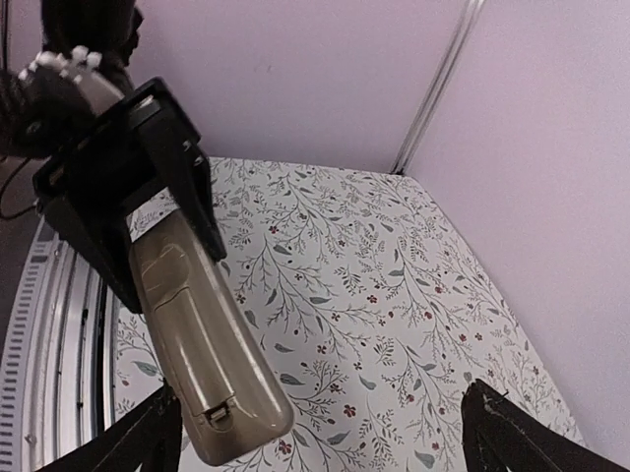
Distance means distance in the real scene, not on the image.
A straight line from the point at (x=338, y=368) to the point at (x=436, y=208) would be 545 mm long.
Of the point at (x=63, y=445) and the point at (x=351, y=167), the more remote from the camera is the point at (x=351, y=167).
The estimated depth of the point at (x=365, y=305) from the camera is 515 mm.
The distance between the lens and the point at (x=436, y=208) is 821 mm.
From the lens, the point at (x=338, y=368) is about 419 mm away.
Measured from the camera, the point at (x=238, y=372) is 126 mm away.
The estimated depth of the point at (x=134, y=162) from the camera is 176 mm.
